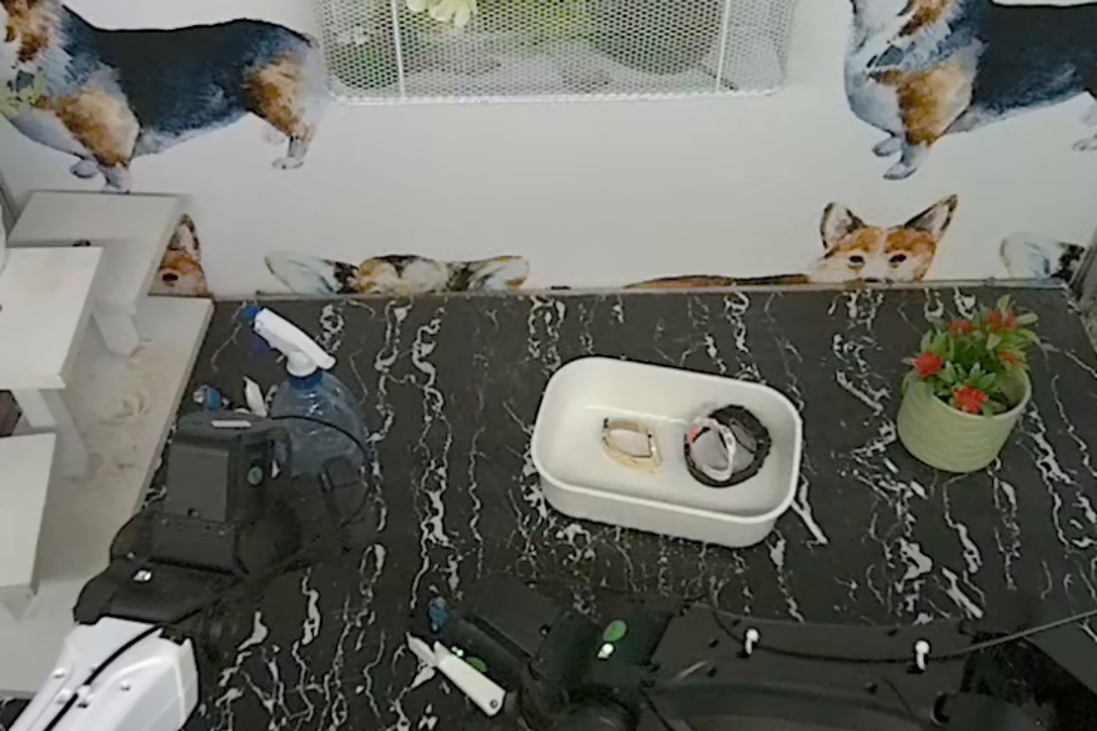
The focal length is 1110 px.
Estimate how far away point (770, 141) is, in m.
1.14
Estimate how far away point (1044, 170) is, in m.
1.17
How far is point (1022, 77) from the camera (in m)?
1.09
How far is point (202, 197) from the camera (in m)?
1.18
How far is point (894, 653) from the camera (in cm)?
53.8
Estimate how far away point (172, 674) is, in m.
0.56
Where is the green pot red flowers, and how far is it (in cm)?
(967, 388), 101.2 cm
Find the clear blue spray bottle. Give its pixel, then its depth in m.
(271, 332), 0.969 m
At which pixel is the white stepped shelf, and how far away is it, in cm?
(0, 591), 82.7 cm
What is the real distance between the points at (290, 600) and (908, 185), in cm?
76.5
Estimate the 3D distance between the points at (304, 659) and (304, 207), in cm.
48.2
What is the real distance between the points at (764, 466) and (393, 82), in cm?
50.2
